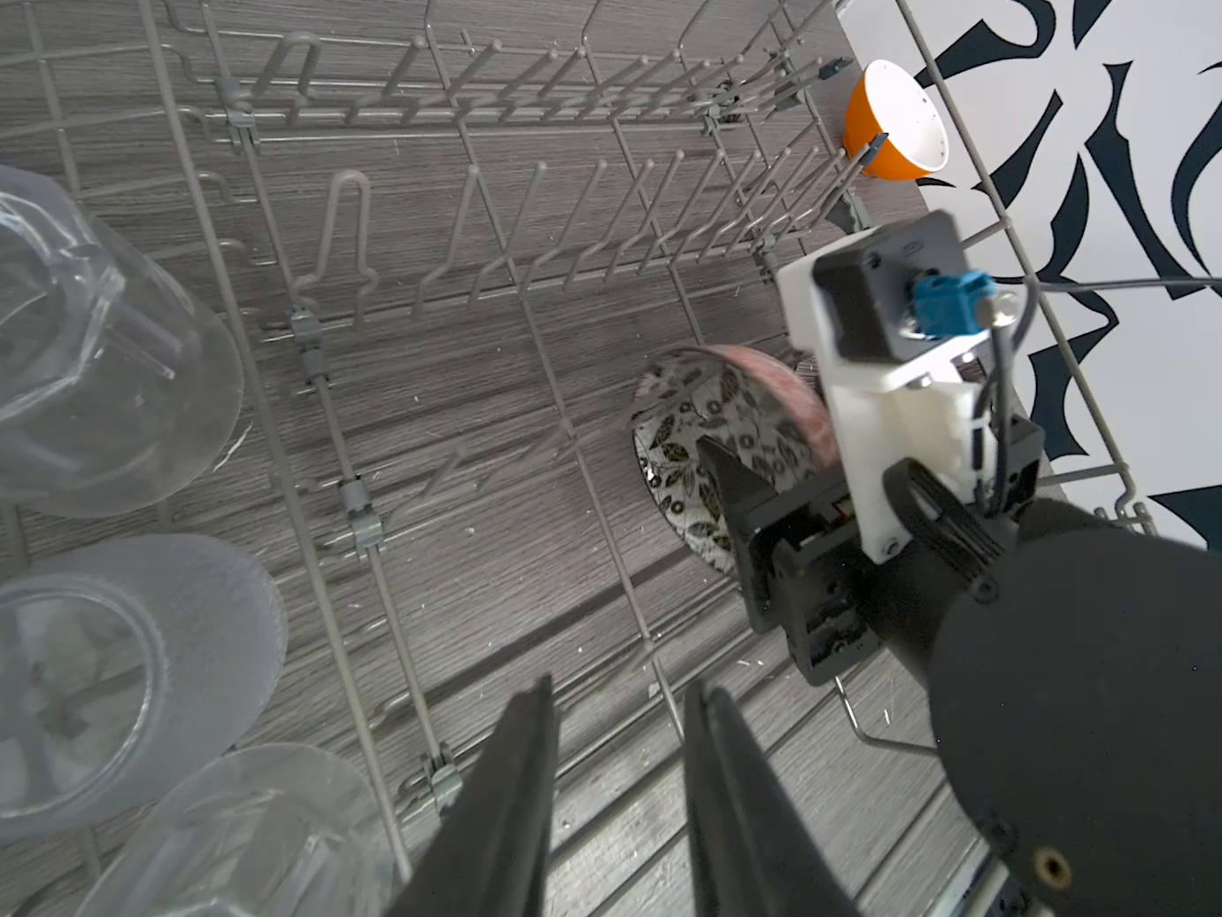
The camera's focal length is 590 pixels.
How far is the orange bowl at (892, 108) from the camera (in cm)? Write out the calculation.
Physical size ≈ 11.6 cm
Opposite edges: (895, 65), (895, 180)
Size in pixels = 180 − 65 = 115 px
Distance = focal length × physical size ÷ size in pixels = 590 × 11.6 ÷ 115 = 59.5 cm
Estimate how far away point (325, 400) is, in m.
0.28
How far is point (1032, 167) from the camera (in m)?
0.62
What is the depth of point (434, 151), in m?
0.36
